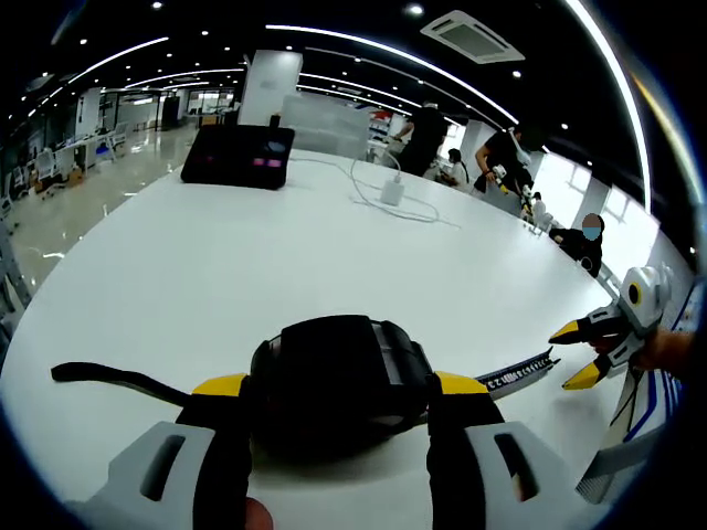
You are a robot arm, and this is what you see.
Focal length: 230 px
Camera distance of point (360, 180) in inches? 26.5 inches
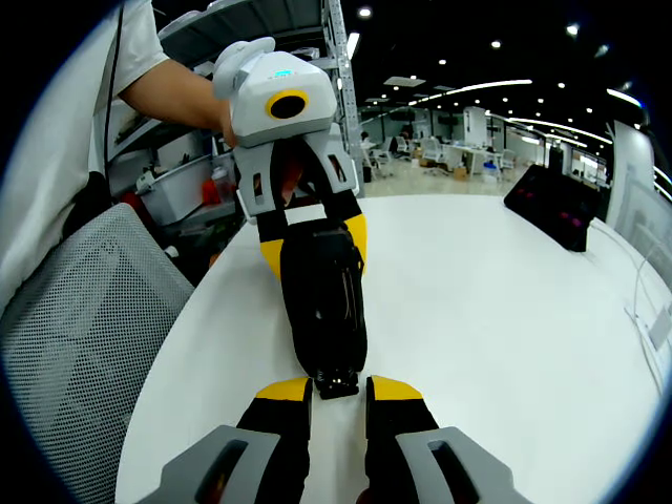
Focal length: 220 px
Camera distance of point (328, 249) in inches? 4.8 inches
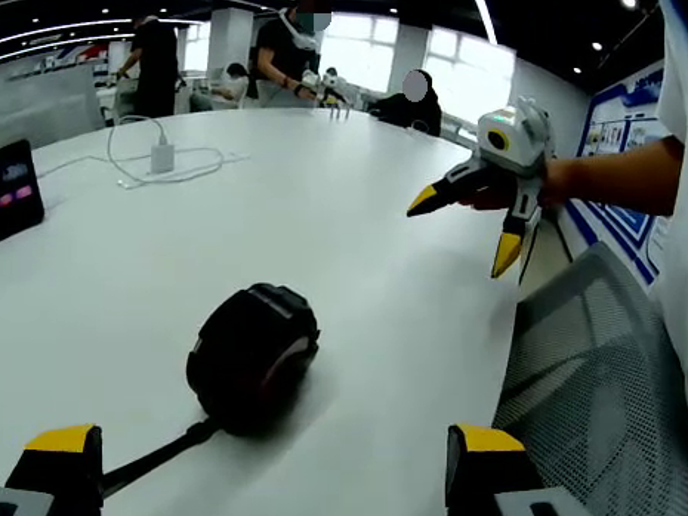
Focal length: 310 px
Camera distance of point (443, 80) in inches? 186.2 inches
